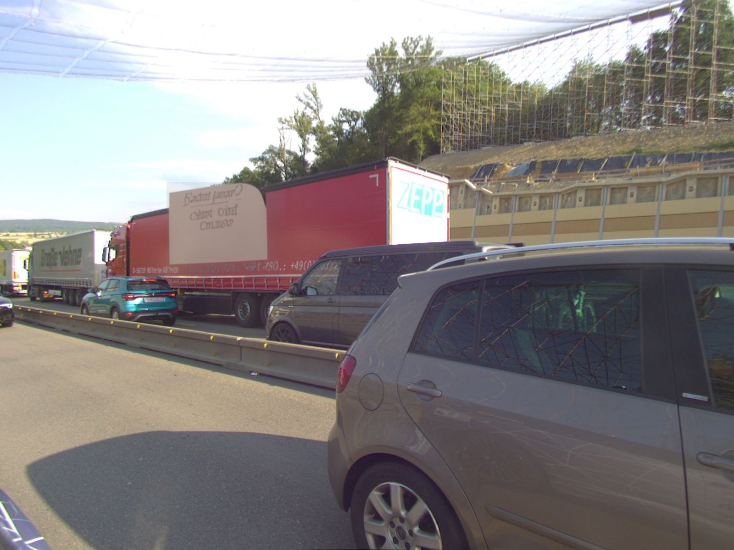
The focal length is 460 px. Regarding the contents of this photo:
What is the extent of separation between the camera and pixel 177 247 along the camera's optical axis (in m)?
16.1

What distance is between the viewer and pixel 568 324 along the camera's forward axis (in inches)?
99.1

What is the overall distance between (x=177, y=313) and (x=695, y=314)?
1392 centimetres

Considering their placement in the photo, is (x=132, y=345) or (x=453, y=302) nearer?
(x=453, y=302)

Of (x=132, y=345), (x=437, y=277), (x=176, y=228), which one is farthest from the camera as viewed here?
(x=176, y=228)

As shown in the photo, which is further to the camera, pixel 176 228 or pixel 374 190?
pixel 176 228

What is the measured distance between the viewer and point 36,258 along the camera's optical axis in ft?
103

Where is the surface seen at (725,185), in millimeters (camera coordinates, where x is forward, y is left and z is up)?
(42860, -33165, 8028)

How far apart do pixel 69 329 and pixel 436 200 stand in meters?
10.8

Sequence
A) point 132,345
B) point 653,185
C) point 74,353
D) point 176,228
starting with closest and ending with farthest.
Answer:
point 74,353
point 132,345
point 176,228
point 653,185

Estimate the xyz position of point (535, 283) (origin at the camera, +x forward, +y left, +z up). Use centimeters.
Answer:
(194, -71, -4)

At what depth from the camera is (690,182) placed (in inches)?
1758

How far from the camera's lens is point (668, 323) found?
152 cm

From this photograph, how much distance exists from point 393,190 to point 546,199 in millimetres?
48465

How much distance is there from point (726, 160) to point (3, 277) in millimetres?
67731

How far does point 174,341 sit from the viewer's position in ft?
28.9

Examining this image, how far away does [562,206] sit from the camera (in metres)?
52.4

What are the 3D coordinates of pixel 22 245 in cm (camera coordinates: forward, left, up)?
(3755, 2862, 234)

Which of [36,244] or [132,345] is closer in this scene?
[132,345]

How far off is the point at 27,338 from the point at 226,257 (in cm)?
549

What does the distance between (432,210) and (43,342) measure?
998 cm

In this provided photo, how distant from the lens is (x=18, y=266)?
3739cm

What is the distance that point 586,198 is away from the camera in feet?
167
